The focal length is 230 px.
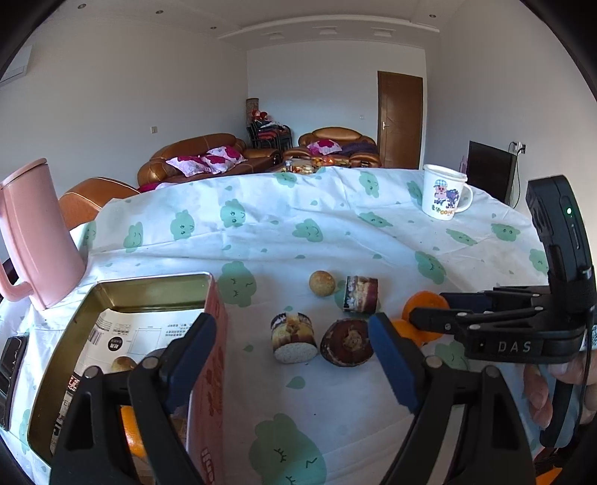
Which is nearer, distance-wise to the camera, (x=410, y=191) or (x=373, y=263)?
(x=373, y=263)

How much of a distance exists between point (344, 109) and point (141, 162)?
351.0 centimetres

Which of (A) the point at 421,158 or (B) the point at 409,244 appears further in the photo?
(A) the point at 421,158

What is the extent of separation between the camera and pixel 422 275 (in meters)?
0.241

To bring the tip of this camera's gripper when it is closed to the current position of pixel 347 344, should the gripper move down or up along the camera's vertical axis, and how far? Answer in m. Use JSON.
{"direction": "down", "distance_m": 0.029}

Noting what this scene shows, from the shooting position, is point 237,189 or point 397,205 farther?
point 397,205

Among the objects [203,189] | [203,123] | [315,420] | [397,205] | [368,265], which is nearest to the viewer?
[315,420]

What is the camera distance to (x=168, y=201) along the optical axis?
0.370 m

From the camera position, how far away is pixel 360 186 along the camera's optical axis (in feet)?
1.424

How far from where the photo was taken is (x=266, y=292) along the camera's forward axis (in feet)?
0.768

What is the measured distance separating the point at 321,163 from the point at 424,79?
10.746 ft

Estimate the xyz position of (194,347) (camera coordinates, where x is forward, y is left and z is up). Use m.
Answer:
(0.083, 0.041, -0.038)

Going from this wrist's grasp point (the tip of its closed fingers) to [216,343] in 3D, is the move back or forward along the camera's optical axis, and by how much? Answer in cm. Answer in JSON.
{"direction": "forward", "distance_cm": 2.3}

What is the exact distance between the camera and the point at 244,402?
135 mm

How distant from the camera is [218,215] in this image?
37.6cm

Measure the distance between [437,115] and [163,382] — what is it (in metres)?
4.283

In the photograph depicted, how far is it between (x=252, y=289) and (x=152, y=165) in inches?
101.15

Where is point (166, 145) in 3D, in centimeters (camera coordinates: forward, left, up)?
(239.2, 162.5, 142.3)

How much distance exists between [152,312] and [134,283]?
0.121 ft

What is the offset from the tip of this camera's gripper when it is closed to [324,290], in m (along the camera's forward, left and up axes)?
(0.088, -0.032, 0.001)

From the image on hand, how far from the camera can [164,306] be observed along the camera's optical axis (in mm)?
210

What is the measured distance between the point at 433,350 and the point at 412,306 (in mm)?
47

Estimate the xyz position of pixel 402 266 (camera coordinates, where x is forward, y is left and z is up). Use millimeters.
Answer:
(261, -137, -14)

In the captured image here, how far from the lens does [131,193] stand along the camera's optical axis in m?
0.984

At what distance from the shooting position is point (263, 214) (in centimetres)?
39.0

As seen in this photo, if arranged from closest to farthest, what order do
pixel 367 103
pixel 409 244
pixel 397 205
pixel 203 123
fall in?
1. pixel 409 244
2. pixel 397 205
3. pixel 203 123
4. pixel 367 103

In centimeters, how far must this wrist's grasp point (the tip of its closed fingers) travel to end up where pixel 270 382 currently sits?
6.4
